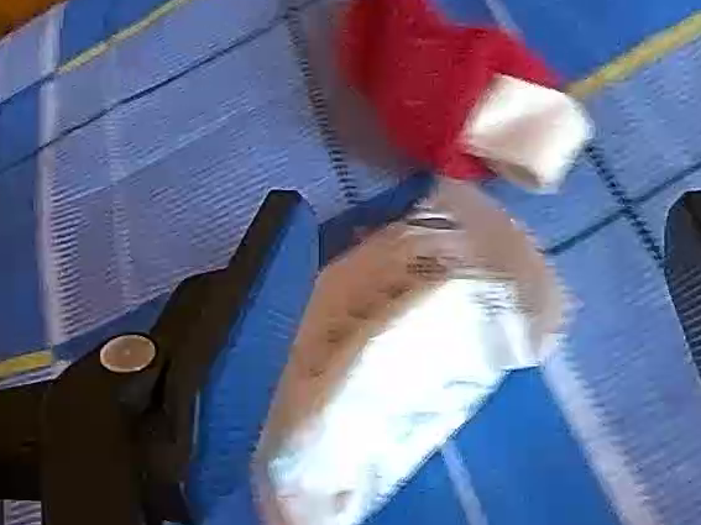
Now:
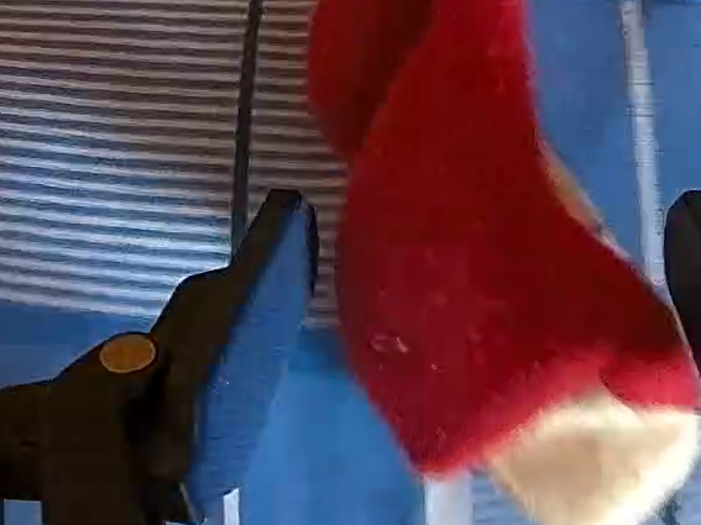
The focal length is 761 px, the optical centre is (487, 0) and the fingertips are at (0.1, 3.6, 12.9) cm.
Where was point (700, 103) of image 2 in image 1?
[538, 4]
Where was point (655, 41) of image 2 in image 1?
out of view
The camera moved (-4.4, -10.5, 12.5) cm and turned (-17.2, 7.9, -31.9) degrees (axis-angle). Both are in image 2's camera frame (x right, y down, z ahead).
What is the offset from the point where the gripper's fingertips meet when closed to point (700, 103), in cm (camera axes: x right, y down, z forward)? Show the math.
In image 1: (538, 4)
Lens distortion: small
Without the rotation = (538, 4) rotated by (17.2, -7.9, 31.9) degrees = (492, -221)
Shift in y = -221 - 103 = -324 px
Pixels from centre = -221 - 0 = -221 px
Depth = (focal length · move down - pixels from centre · move ahead) / shift = (761 · (-10.5) - (-221) · 12.5) / (-324) = (-7990.5 - (-2762.5)) / (-324) = -5228 / (-324) = 16.1 cm
Right of the camera ≈ 4.7 cm
Down from the camera ≈ 2.2 cm
From the fingertips = (right, down, depth) - fingertips = (4.7, 2.2, 16.1) - (0.1, 3.6, 12.9) = (4.6, -1.4, 3.2) cm
Is that point where the fingertips would close? no
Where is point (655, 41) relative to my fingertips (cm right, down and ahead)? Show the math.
In image 1: out of view, so can't triangulate
Depth ≈ 16.0 cm
Right of the camera = (x - centre x) · depth / focal length = (655 - 487) · 16.0 / 761 = 3.5 cm
Down from the camera = (y - centre y) · depth / focal length = (41 - 0) · 16.0 / 761 = 0.9 cm
From the fingertips = (right, down, depth) - fingertips = (3.5, 0.9, 16.0) - (0.1, 3.6, 12.9) = (3.4, -2.7, 3.1) cm
Is that point where the fingertips would close? no
